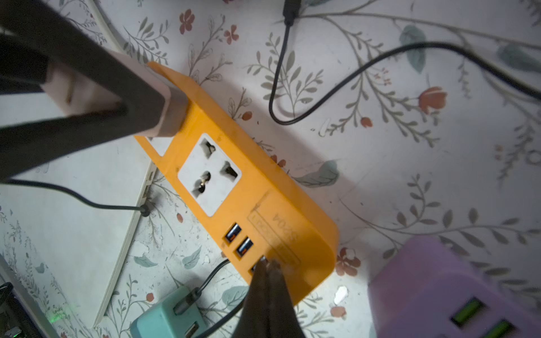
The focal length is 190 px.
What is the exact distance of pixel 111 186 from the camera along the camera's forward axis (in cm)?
17.5

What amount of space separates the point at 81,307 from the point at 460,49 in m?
0.36

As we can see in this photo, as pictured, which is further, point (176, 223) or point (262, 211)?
point (176, 223)

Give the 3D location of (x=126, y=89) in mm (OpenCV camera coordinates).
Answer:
(-54, -27, 72)

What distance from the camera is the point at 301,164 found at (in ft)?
0.40

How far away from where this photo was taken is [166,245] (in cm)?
16.7

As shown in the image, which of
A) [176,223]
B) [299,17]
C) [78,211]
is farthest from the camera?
[78,211]

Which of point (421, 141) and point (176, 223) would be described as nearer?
point (421, 141)

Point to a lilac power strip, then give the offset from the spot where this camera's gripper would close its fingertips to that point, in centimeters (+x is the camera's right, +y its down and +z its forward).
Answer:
(439, 292), offset (6.4, -0.6, -2.4)

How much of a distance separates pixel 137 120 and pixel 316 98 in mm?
95

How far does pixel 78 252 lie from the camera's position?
19.8 cm

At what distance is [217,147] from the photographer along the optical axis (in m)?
0.11

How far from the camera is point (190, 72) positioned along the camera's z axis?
150 millimetres

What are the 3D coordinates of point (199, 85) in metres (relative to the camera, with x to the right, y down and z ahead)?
(-0.053, -0.057, 0.144)

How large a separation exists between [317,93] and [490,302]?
0.360 feet

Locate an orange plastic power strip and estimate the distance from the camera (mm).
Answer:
(263, 187), 99 mm

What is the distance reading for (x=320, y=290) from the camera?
119 mm

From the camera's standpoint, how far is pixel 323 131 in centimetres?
11.5
